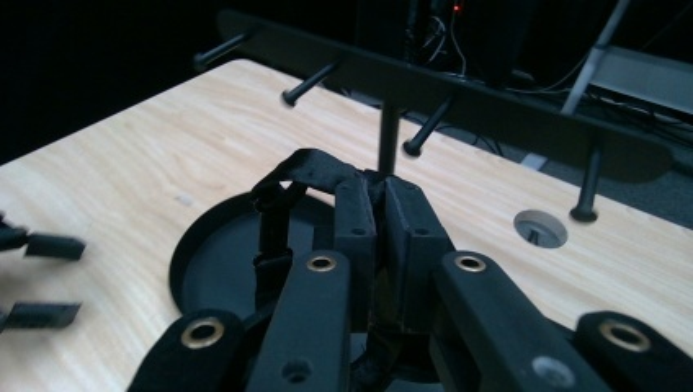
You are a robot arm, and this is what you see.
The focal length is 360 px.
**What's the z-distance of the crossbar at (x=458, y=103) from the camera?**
17.0 cm

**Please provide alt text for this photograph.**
A black robotic gripper holds a dark strap in front of a black rack with pegs on a light wooden table.

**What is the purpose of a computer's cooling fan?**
A cooling fan moves air through the computer to carry heat away from its components.

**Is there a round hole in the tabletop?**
Yes, there is a round hole in the tabletop.

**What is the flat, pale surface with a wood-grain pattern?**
A wooden tabletop.

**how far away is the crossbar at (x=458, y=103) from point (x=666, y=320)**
27.0 cm

